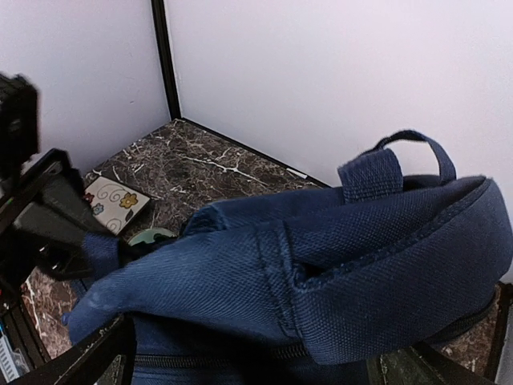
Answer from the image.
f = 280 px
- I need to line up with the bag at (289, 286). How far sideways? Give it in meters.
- Estimate: 0.010 m right.
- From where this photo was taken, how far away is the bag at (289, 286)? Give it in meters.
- It's 0.068 m away.
